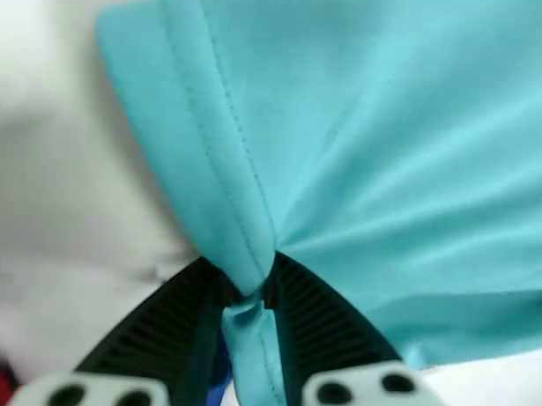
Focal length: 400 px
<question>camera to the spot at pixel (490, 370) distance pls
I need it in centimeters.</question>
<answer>17.9</answer>
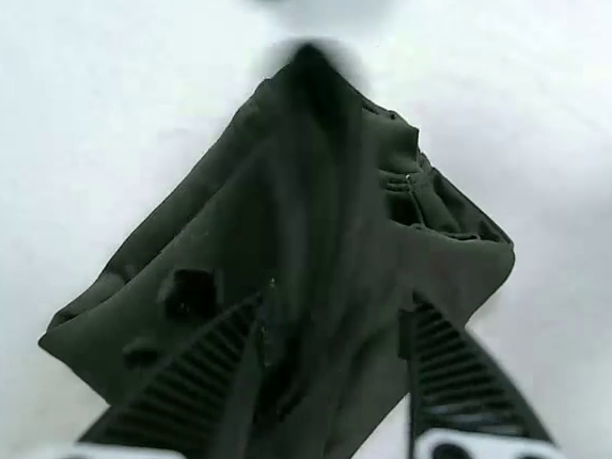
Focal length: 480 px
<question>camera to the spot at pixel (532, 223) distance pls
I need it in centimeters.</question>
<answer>19.6</answer>
